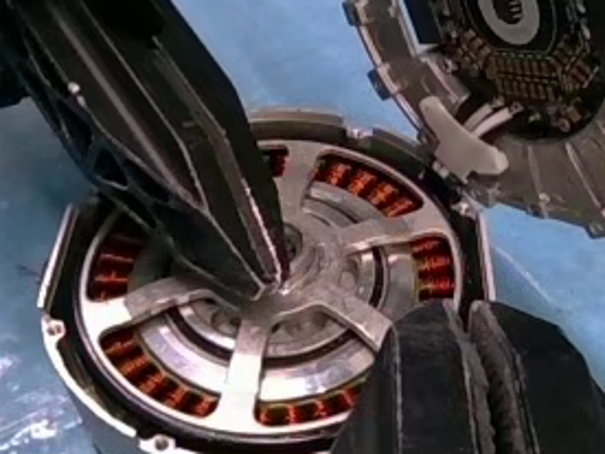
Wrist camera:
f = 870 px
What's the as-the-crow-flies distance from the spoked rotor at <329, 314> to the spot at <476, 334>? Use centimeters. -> 8.6 centimeters.
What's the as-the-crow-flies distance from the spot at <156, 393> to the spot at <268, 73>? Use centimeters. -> 13.8 centimeters.
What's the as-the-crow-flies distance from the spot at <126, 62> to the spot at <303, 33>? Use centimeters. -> 13.2 centimeters.
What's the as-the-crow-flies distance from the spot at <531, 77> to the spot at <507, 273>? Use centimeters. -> 7.3 centimeters.
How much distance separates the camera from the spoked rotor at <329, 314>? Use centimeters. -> 17.0 centimeters.
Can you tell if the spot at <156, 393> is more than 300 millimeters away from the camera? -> No.
